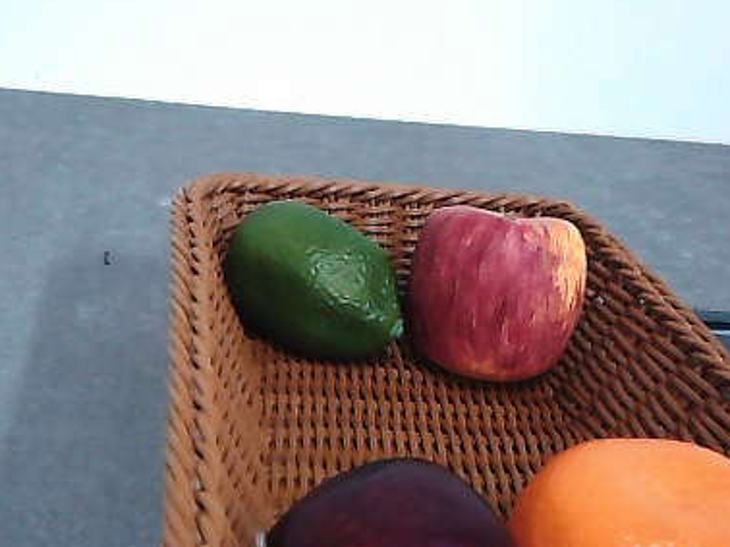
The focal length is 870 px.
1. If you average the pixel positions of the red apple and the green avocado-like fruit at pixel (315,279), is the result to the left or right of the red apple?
Left
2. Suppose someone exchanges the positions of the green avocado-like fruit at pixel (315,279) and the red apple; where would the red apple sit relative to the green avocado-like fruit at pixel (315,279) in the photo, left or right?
Left
